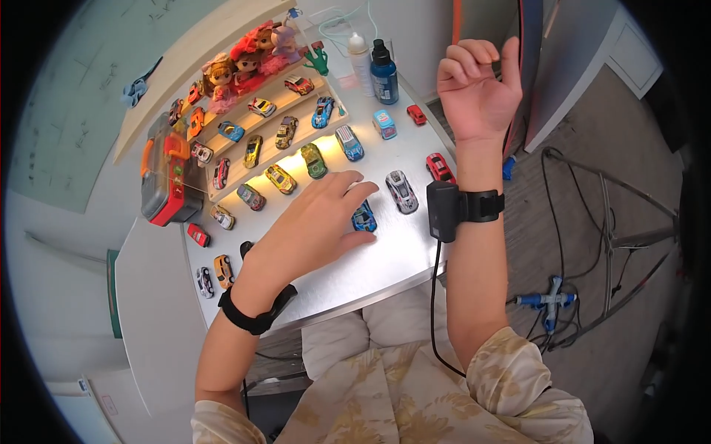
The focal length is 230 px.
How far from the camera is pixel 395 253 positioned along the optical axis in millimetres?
328

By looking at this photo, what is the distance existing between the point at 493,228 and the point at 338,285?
235 mm

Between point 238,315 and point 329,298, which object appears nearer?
point 238,315

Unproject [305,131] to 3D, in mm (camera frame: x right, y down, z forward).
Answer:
(-85, -161, 383)

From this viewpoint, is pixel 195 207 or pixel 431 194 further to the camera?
pixel 195 207

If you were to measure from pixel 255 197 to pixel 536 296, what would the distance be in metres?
1.25

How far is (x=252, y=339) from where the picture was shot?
227 mm

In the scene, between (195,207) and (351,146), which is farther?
(195,207)

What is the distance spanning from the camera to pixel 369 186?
0.924ft

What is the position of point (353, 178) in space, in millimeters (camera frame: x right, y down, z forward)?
(1, -54, 293)

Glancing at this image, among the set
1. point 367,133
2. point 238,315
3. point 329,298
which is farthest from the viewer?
point 367,133

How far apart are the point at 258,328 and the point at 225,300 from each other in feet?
0.17

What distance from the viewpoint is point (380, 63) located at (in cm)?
27.8

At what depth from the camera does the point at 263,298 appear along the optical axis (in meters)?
0.22

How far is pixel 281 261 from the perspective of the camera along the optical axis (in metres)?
0.22

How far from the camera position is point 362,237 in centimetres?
29.6

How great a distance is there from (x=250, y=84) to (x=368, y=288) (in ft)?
1.30

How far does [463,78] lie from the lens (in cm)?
18.2

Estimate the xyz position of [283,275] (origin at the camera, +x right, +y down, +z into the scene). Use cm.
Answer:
(-7.0, 5.6, 21.9)

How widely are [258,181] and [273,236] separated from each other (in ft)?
0.72

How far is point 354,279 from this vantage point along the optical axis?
338 mm

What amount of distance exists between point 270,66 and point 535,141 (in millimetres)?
1179

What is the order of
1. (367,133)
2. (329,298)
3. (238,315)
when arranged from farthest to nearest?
(367,133)
(329,298)
(238,315)
